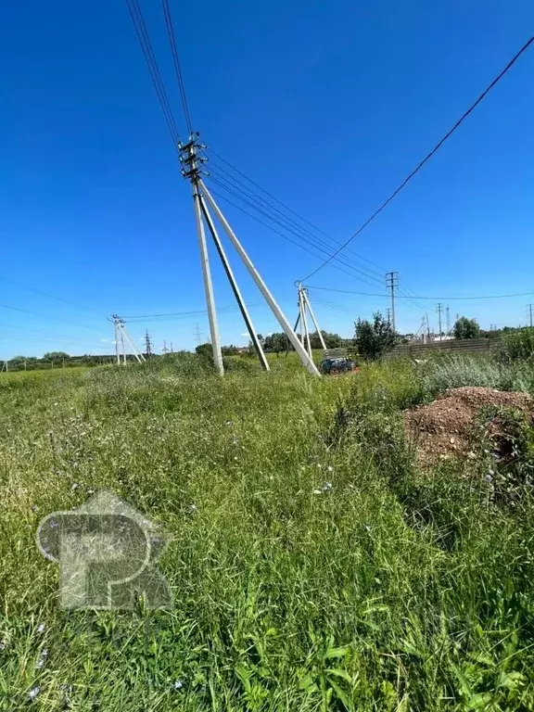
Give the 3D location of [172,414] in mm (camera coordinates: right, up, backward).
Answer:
(-1799, -1126, -6625)

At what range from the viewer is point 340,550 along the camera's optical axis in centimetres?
201

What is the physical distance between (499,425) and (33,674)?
3.78 metres

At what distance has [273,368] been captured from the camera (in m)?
16.2

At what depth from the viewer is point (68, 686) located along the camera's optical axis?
1.35 metres

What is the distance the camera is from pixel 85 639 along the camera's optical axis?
62.0 inches

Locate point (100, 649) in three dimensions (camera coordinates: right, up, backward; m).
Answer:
(-0.74, -1.30, -1.53)

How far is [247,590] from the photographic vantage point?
178cm

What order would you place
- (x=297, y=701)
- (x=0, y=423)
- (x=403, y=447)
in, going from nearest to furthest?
(x=297, y=701) < (x=403, y=447) < (x=0, y=423)

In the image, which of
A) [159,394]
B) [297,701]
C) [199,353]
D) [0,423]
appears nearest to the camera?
[297,701]

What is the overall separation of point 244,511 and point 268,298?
13.8 meters

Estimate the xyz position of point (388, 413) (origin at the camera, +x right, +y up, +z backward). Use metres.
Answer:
(1.54, -0.73, -4.38)

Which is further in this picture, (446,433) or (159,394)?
(159,394)

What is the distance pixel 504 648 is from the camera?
1.40 meters

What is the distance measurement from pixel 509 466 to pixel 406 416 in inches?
53.4

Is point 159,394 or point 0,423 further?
point 159,394

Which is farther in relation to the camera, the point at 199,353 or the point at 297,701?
the point at 199,353

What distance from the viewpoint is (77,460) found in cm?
363

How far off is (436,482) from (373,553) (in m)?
0.99

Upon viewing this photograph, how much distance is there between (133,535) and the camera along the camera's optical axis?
2.33m

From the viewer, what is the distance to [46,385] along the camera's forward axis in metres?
15.0

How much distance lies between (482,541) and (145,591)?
6.20 feet

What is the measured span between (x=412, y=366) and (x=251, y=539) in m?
8.61
